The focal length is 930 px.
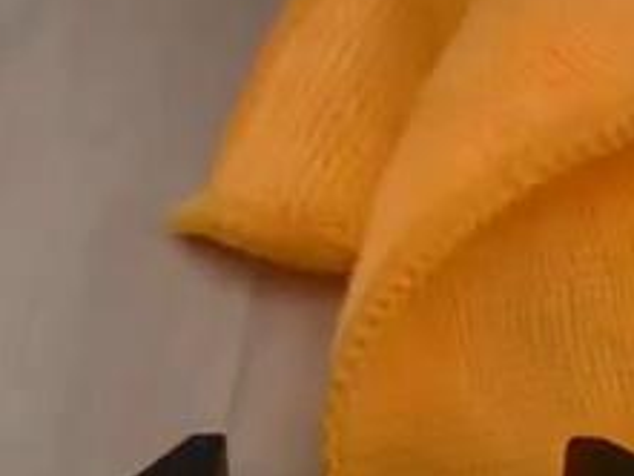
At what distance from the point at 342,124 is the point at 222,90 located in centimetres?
2.2

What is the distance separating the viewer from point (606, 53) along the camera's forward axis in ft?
0.403

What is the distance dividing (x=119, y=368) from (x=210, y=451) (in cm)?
2.8

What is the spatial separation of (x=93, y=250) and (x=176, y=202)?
0.045ft

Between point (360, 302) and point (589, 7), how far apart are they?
0.169ft

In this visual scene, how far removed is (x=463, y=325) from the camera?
0.121 meters

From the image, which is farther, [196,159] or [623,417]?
[196,159]

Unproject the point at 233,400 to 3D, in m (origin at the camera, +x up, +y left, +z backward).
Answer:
(-0.021, 0.011, -0.120)

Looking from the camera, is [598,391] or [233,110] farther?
[233,110]

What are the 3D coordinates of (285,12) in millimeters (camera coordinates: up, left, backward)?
(35, 5, -153)

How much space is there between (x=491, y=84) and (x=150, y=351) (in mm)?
57

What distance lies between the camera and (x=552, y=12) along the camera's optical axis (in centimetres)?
12.7

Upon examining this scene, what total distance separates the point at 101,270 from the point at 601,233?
6.8 cm

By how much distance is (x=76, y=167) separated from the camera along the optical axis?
0.139 meters

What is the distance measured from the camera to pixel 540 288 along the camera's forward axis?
12.3 cm

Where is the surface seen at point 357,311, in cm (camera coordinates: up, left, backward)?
(-0.9, -0.5, -11.3)

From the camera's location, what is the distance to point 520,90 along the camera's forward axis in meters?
0.121

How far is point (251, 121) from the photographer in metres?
0.137

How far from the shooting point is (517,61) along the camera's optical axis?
0.124 metres

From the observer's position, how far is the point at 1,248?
13.2cm

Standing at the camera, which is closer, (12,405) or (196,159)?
(12,405)
